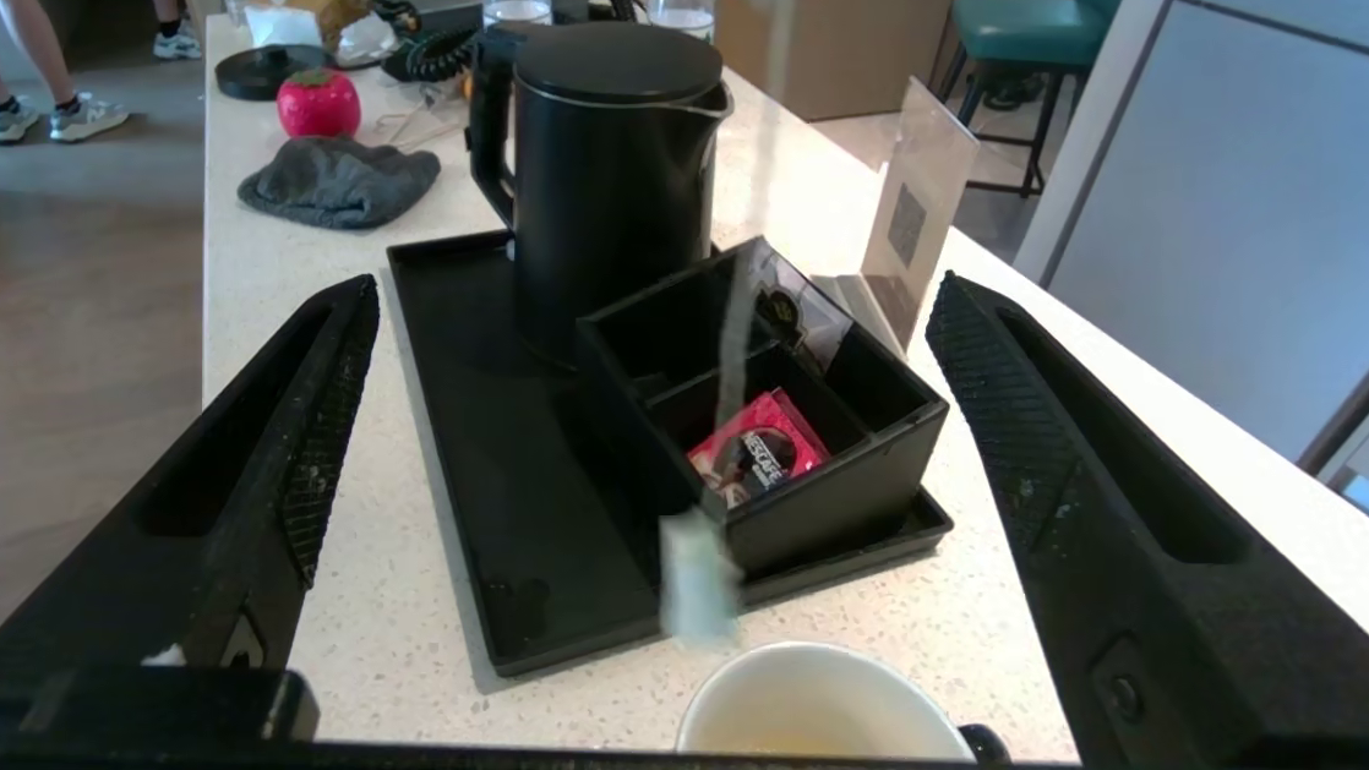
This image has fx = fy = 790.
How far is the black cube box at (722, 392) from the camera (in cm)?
42.5
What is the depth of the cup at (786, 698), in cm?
24.0
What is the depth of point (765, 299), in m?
0.46
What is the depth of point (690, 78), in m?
0.42
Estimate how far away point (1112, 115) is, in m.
1.53
